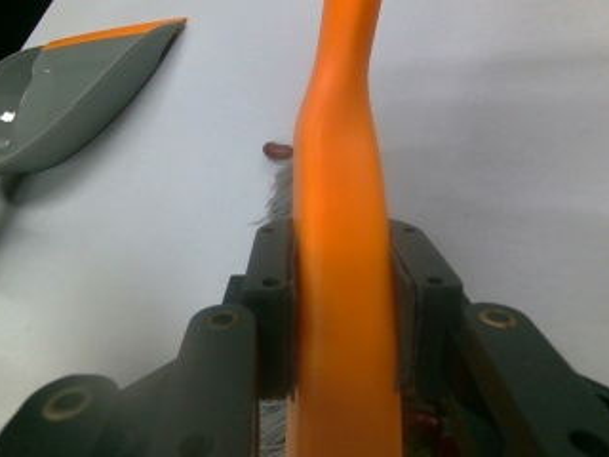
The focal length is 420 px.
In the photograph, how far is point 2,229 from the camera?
0.903 feet

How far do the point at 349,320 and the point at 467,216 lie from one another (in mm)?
79

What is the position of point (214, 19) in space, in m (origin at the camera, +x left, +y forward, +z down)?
(0.059, 0.266, -0.135)

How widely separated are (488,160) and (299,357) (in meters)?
0.104

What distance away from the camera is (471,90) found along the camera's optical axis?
15.9 centimetres

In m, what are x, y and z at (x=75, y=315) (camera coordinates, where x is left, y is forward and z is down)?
(0.116, 0.208, 0.044)

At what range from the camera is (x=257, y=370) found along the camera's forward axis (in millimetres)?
62

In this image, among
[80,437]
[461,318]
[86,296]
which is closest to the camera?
[80,437]

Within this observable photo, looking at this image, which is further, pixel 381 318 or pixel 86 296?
pixel 86 296

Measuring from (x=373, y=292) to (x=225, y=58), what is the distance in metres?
0.205

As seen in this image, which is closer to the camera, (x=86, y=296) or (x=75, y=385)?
(x=75, y=385)

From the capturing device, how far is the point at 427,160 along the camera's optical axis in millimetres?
155

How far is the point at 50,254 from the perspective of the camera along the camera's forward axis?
9.43 inches

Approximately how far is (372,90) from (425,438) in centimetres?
14.0

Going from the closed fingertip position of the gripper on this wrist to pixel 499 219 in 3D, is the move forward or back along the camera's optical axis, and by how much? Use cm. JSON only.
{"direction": "forward", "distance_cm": 2.2}

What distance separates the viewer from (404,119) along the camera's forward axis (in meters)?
0.167

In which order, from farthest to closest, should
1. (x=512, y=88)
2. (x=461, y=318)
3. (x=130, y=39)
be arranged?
(x=130, y=39)
(x=512, y=88)
(x=461, y=318)

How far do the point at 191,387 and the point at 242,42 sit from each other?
0.228 metres

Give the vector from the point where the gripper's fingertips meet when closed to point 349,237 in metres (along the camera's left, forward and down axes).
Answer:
(-0.002, -0.027, -0.005)

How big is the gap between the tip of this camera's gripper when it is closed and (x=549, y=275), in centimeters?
6.5

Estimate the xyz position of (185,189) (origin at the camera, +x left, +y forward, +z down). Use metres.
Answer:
(0.060, 0.209, -0.020)

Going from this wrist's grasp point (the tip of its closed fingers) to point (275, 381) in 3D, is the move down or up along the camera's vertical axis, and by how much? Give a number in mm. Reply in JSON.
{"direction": "down", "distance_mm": 22}

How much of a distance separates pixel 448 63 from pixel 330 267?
12.6 cm

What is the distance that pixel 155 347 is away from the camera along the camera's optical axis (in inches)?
6.92

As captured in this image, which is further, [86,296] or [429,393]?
[86,296]

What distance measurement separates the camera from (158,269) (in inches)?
7.65

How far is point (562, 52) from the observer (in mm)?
149
